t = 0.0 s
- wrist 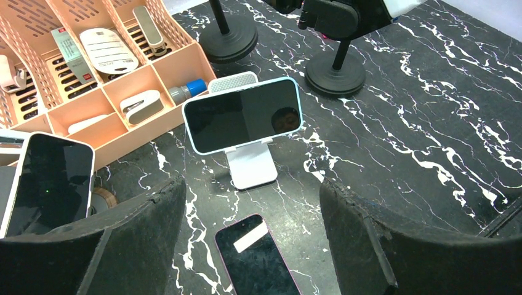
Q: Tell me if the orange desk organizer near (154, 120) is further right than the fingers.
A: No
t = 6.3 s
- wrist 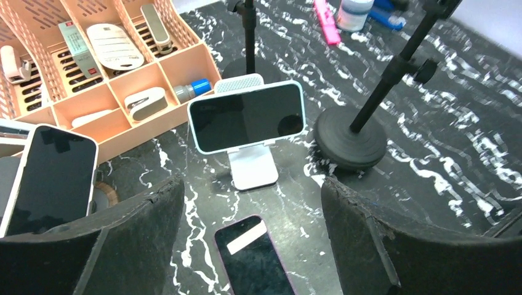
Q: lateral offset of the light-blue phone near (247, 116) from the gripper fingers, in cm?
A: Left by 0.9 cm
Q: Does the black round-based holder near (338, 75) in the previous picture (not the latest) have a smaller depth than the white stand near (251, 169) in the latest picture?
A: No
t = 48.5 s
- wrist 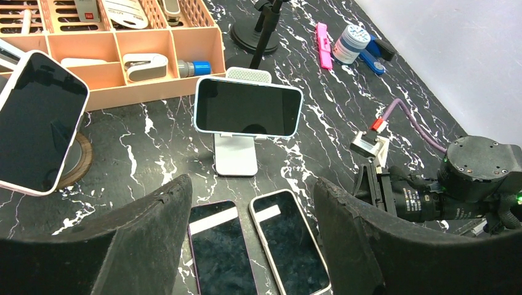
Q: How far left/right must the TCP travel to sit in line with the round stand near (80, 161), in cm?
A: Left by 23.2 cm
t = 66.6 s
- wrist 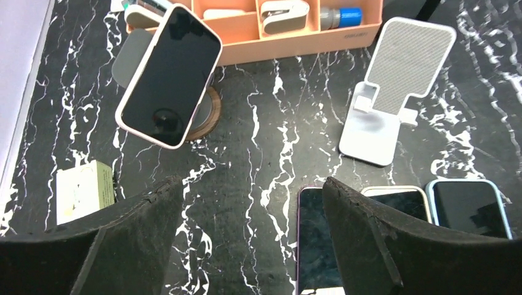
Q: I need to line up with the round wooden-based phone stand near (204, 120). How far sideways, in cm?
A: Left by 6.8 cm
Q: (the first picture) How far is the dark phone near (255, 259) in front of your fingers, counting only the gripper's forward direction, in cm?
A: 2.8 cm
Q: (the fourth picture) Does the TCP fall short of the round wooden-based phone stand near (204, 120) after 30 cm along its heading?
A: No
